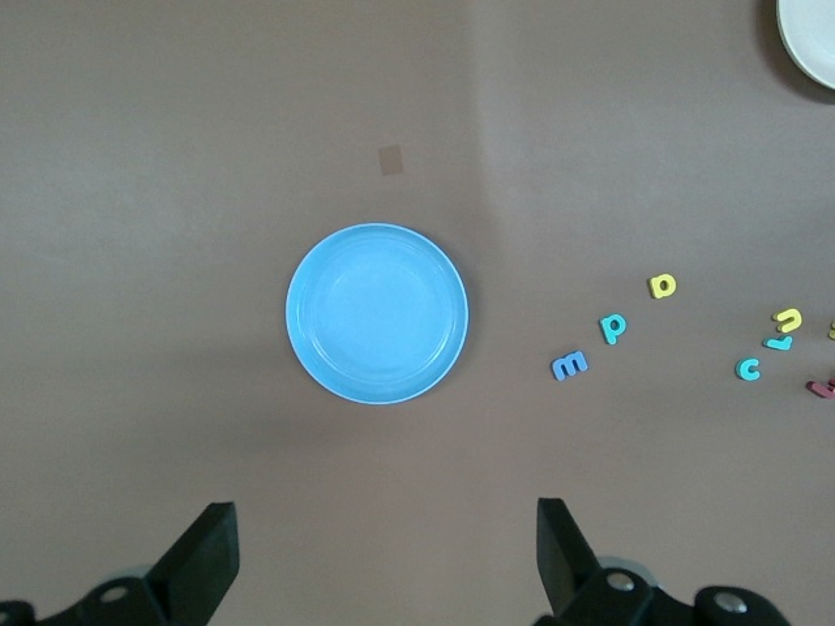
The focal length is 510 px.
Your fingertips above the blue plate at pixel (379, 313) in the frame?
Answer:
No
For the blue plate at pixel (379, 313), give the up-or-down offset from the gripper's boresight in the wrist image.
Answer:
Up: 0.033m
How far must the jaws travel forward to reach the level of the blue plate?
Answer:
Approximately 0.403m
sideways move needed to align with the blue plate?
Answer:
Left: 0.038m
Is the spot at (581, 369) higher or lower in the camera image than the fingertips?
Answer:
Higher
